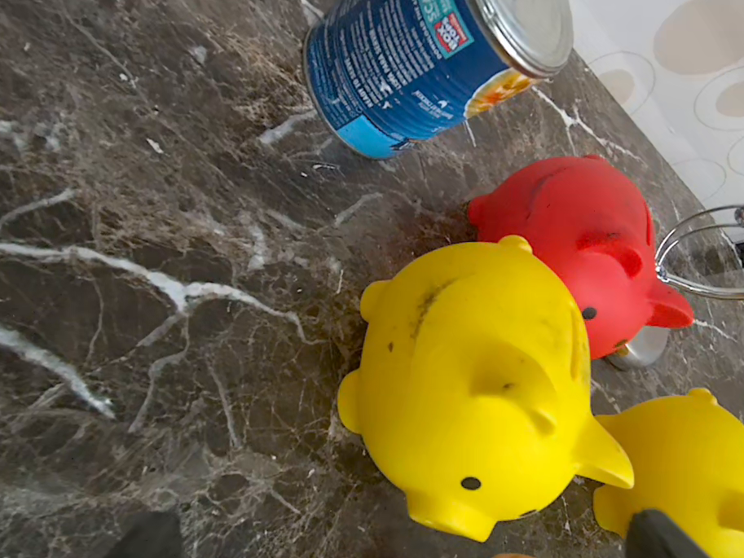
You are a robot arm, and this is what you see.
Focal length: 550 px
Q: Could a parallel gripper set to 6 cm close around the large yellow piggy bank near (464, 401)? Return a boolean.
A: false
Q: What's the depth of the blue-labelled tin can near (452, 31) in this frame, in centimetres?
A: Somewhere near 23.0 cm.
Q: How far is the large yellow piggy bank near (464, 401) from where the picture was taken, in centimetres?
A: Depth: 20.0 cm.
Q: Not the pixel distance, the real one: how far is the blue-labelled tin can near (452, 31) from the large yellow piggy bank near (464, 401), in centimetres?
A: Just about 14.0 cm.
